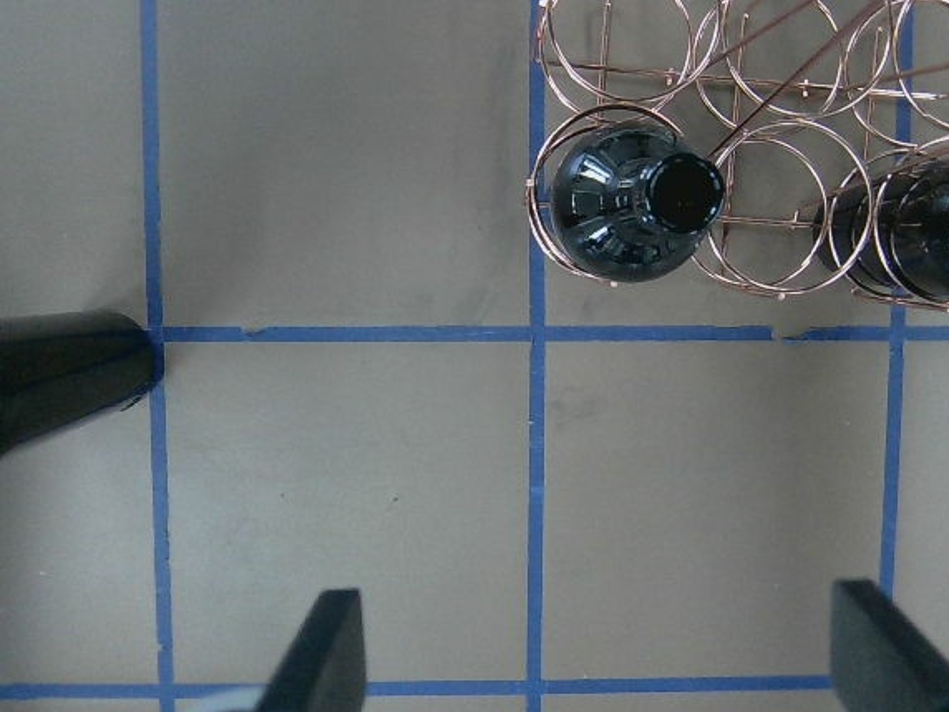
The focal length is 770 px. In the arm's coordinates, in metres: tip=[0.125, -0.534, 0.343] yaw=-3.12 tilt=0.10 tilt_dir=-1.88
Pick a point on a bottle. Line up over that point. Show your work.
Bottle: at (636, 201)
Where the gripper would land: (537, 400)
Error right in the picture: about 0.026 m
Error up in the picture: about 0.095 m
Picture right, in the arm's axes = (cos(yaw), sin(yaw)) = (cos(-3.12), sin(-3.12)) = (-1.000, -0.022)
Picture up, in the arm's axes = (-sin(yaw), cos(yaw)) = (0.022, -1.000)
Move = error right * picture right + error up * picture up = 0.026 * (-1.000, -0.022) + 0.095 * (0.022, -1.000) = (-0.024, -0.096) m
Goal = tip + move = (0.125, -0.534) + (-0.024, -0.096) = (0.101, -0.630) m
Length of the move = sqrt((-0.024)^2 + (-0.096)^2) = 0.099 m
Already lined up (within 0.02 m)? 0.099 >= 0.02, so no
